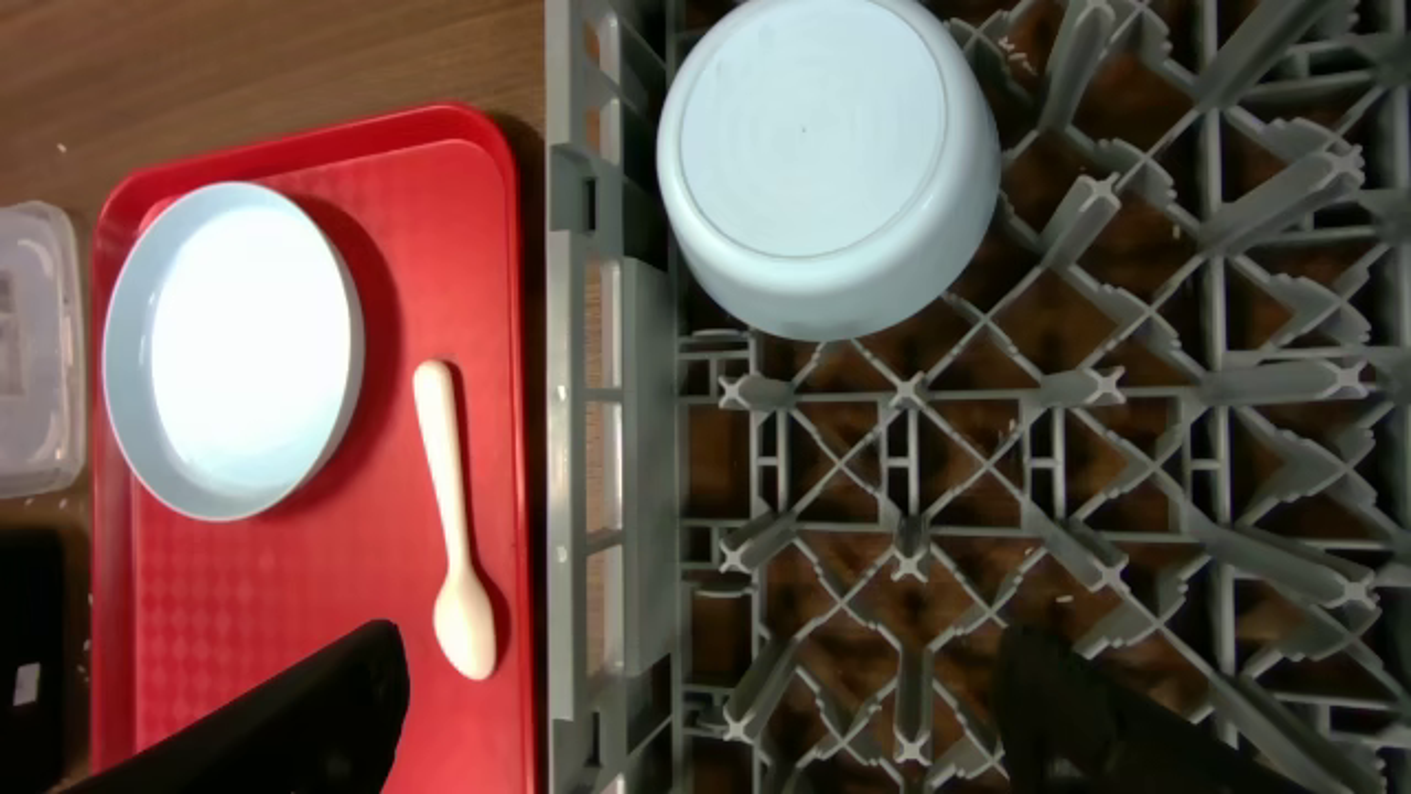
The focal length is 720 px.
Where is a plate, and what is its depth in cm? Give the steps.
Position in the image: (232, 334)
Edges: (232, 184), (232, 519)
Size in the image = 519 − 184 = 335 px
True size ≈ 18.4 cm
Distance = focal length × true size ÷ size in the image = 720 × 18.4 ÷ 335 = 39.5 cm
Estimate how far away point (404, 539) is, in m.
0.367
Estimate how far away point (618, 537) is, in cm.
26.2
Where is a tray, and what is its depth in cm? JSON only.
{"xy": [223, 598], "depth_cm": 40.6}
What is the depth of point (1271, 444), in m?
0.244
